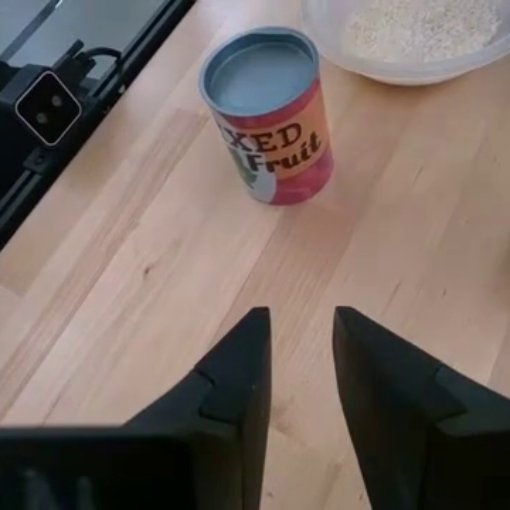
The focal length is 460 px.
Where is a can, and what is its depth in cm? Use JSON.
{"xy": [259, 84], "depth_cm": 24.2}
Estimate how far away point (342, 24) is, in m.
0.339
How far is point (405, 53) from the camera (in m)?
0.316
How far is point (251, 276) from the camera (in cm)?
28.1
